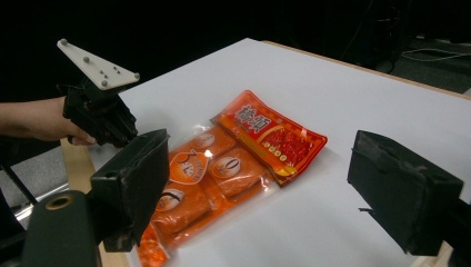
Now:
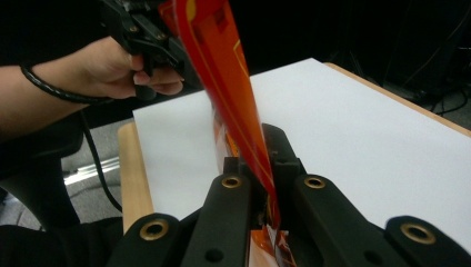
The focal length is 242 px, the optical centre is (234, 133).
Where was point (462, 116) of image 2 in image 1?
hidden
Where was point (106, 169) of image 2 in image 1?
hidden
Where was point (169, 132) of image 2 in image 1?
hidden
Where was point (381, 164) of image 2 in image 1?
[317, 109]
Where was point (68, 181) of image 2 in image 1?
[21, 216]
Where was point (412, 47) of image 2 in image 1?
[341, 24]
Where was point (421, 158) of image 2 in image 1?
[349, 98]
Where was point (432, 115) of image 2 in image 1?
[356, 65]
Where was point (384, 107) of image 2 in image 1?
[316, 65]
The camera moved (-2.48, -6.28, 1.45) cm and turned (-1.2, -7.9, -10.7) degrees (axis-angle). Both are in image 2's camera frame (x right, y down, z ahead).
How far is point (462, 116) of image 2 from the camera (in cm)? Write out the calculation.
Same point in image 1: hidden, so can't triangulate
Depth by eye ≈ 134.1 cm
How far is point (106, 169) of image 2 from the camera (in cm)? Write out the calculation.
Same point in image 1: hidden, so can't triangulate
Depth by eye ≈ 128.7 cm
